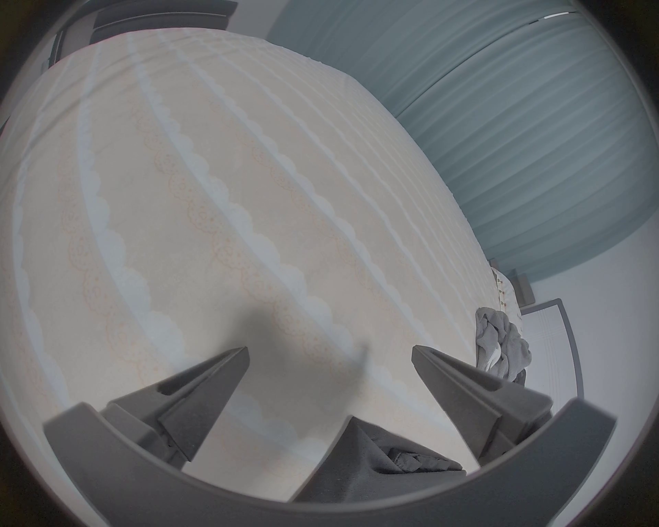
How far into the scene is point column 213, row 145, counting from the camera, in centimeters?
11.6 cm
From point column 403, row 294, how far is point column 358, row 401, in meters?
0.120 m
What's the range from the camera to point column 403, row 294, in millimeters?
191 mm
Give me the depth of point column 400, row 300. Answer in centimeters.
18.4 cm
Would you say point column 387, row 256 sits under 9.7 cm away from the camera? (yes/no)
No
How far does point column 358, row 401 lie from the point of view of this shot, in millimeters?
114 mm
